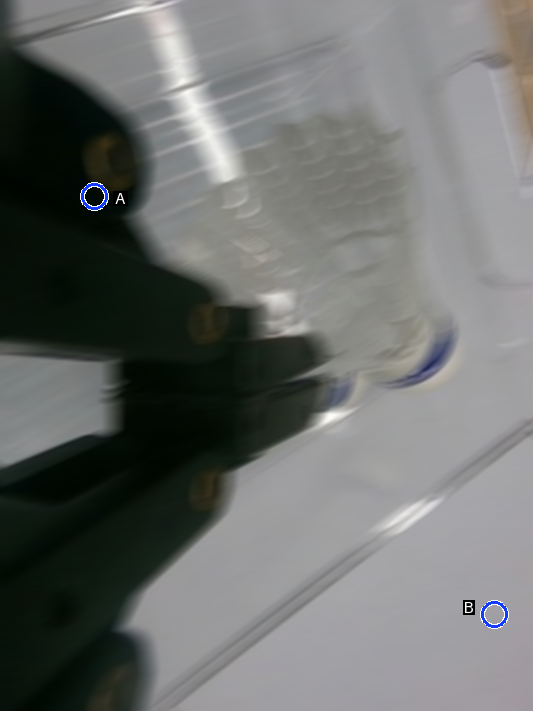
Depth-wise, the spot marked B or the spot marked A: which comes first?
the spot marked A
